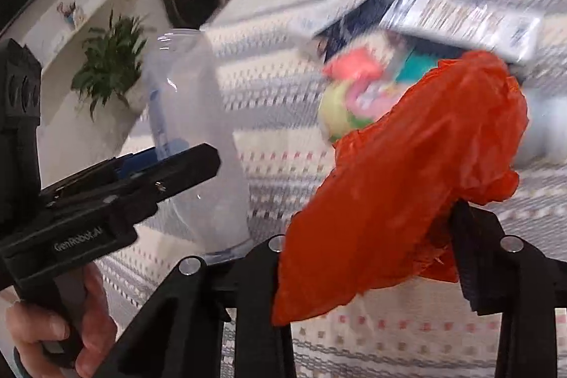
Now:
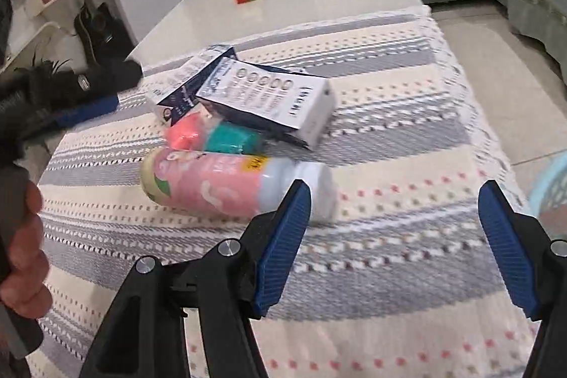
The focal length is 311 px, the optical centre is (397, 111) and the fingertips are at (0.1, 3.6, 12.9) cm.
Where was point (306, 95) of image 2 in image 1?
[526, 27]
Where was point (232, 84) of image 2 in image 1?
[425, 15]
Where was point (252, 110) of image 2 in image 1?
[458, 41]
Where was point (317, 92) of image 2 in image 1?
[537, 25]
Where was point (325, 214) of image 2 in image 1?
out of view
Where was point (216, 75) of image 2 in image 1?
[400, 5]
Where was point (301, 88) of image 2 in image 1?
[517, 21]
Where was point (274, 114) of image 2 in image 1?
[491, 47]
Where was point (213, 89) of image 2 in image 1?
[400, 19]
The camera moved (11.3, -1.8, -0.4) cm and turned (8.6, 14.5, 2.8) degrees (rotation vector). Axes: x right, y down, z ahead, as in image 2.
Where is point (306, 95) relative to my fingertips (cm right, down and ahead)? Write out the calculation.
In image 1: (526, 27)
Lens distortion: too large to triangulate
Depth ≈ 25.2 cm
Right of the camera ≈ -7.6 cm
Down from the camera ≈ -1.3 cm
From the fingertips = (right, down, depth) - fingertips = (-7.6, -1.3, 25.2) - (0.1, 3.6, 12.9) = (-7.7, -4.9, 12.3) cm
If I closed now, would that point be between the fingertips? no
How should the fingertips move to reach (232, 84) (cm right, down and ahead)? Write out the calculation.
In image 1: (425, 15)
Lens distortion: too large to triangulate
Depth ≈ 26.5 cm
Right of the camera ≈ -15.7 cm
Down from the camera ≈ -2.5 cm
From the fingertips = (right, down, depth) - fingertips = (-15.7, -2.5, 26.5) - (0.1, 3.6, 12.9) = (-15.8, -6.1, 13.6) cm
If I closed now, would that point be between the fingertips? no
